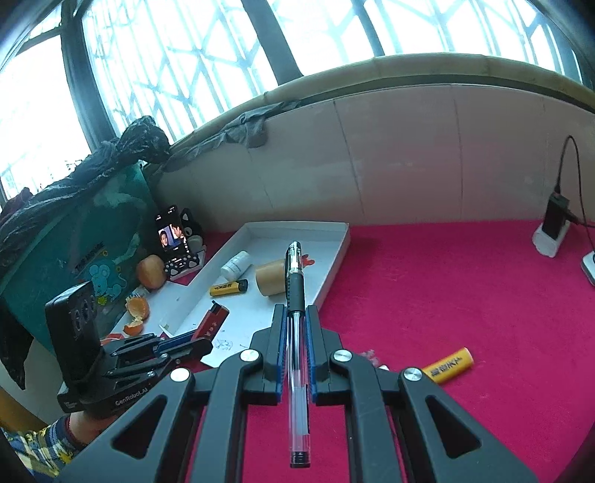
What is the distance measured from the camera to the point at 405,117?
28.3 cm

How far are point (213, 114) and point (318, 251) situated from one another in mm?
571

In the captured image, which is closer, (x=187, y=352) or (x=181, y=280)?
(x=187, y=352)

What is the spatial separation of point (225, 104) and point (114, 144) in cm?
35.3

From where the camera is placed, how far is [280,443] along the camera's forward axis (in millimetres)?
185

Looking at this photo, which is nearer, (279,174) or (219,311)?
(219,311)

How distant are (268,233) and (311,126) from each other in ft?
0.811

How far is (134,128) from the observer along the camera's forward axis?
0.425m

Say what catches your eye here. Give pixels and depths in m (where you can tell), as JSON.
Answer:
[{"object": "black grip", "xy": [296, 282], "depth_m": 0.140}, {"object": "white socket", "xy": [544, 244]}]

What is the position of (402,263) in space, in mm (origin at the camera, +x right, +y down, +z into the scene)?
(167, 21, 330)

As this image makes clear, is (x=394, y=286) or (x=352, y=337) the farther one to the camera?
(x=394, y=286)

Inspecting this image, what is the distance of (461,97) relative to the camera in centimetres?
21.9

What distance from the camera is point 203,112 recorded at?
618 mm

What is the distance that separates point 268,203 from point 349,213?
0.176m

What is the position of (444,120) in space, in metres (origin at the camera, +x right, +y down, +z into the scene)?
(0.231, -0.201, 0.256)

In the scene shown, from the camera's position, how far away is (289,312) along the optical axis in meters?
0.119

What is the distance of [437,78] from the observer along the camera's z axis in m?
0.240

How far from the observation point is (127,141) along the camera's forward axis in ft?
1.371
